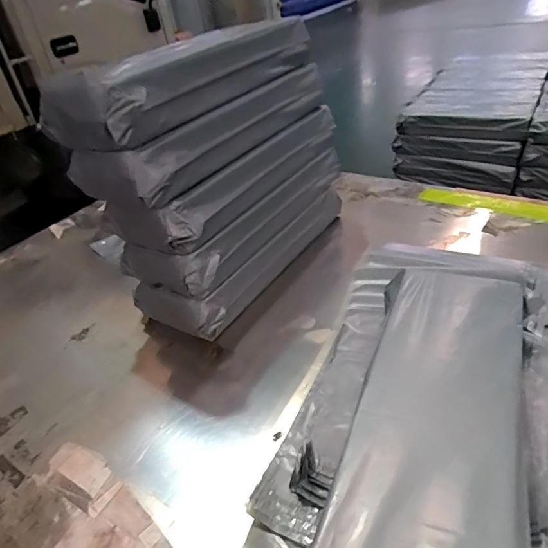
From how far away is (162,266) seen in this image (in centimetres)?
90.7

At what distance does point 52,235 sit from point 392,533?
1275 millimetres

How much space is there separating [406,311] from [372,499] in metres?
0.340

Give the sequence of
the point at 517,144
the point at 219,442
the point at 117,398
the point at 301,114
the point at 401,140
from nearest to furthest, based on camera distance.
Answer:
1. the point at 219,442
2. the point at 117,398
3. the point at 301,114
4. the point at 517,144
5. the point at 401,140

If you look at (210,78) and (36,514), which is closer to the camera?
(36,514)

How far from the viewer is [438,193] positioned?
1393 mm

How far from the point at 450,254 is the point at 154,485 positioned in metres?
0.849

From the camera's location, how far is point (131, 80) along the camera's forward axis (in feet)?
2.471

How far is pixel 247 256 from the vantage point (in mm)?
1008

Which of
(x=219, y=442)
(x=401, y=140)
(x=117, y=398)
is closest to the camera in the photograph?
(x=219, y=442)

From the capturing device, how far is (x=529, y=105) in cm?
239.4

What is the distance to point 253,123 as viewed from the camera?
104.3cm

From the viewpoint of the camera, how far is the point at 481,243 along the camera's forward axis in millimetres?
1159

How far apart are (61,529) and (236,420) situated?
30.4 cm

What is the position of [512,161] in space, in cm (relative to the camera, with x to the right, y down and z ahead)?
(124.2, -58.3, 228.7)

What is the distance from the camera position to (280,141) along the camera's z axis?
110.6cm

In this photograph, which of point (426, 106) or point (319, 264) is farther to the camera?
point (426, 106)

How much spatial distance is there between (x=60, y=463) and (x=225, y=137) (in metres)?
0.700

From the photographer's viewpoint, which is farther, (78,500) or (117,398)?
(117,398)

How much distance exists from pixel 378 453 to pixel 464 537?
0.128m

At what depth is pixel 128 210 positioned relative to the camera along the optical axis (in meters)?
0.849

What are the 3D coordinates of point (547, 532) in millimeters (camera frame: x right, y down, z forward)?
(345, 326, 555)

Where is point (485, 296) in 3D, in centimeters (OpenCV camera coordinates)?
(37.3, 3.9, 77.8)
